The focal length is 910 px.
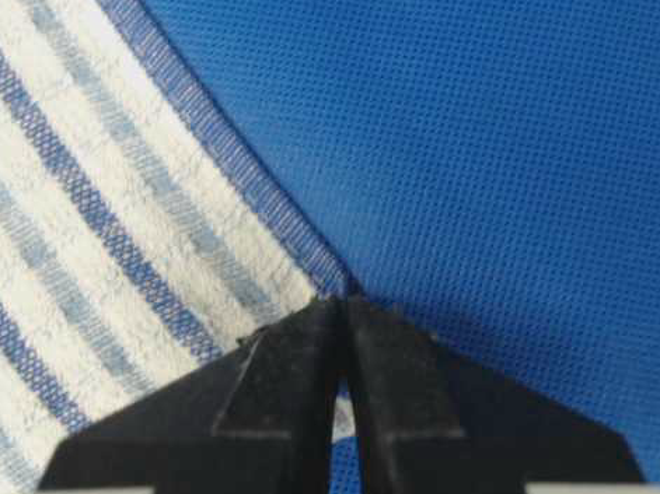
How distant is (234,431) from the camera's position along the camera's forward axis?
0.09 meters

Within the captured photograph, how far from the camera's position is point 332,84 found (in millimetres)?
173

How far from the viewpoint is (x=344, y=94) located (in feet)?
0.56

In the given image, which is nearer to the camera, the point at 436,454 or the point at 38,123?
the point at 436,454

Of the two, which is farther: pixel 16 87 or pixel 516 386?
pixel 16 87

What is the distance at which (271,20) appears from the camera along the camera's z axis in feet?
0.57

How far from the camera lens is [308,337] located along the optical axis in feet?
0.41

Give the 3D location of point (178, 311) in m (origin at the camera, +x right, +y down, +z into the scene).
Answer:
(-0.029, 0.012, 0.172)

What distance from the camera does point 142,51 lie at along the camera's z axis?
0.582 feet

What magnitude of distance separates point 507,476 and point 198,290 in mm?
101

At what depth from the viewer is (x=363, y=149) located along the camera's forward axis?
171 mm

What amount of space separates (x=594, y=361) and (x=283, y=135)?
0.07 metres

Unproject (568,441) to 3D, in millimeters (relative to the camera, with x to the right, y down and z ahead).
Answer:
(23, 19, 87)

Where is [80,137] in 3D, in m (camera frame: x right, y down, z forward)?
(-0.048, -0.021, 0.178)

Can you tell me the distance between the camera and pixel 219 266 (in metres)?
0.17

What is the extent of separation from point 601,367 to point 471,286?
0.091 ft

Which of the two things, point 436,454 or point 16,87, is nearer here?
point 436,454

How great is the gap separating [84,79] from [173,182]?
1.06 inches

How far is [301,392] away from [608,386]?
0.08 metres

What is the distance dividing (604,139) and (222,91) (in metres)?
0.07

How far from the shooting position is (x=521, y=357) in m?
0.17
